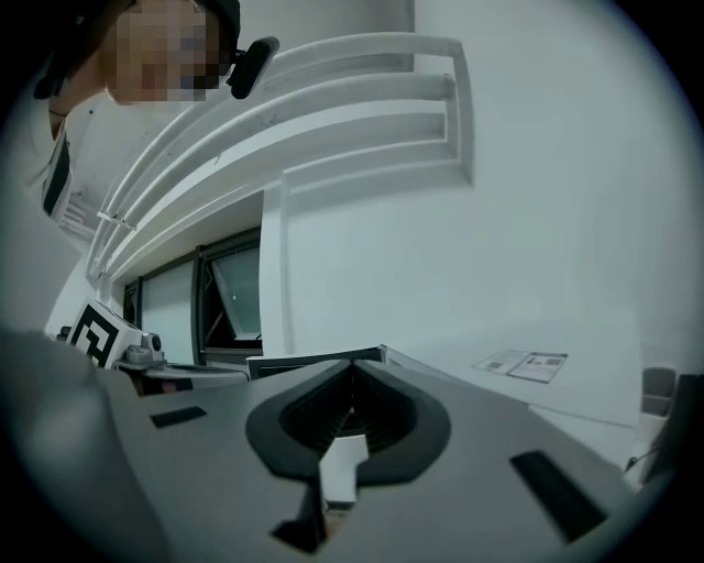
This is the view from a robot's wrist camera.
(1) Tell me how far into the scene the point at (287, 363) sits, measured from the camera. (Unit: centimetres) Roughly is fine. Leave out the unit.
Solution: 36
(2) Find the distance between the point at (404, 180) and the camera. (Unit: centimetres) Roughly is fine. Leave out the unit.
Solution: 70
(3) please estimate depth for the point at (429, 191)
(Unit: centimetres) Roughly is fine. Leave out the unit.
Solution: 68
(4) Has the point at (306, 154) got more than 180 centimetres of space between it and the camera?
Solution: no
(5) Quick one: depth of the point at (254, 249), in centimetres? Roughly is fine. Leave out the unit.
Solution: 112
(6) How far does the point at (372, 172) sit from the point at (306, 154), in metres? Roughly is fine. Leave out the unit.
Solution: 0.39
